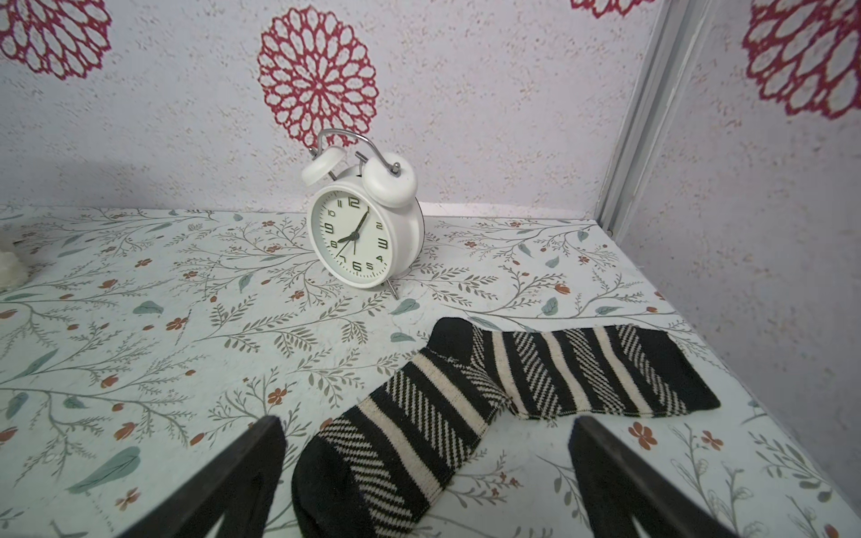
the striped sock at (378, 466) target offset from the fingertips: 31 mm to the left / 97 mm down / 50 mm forward
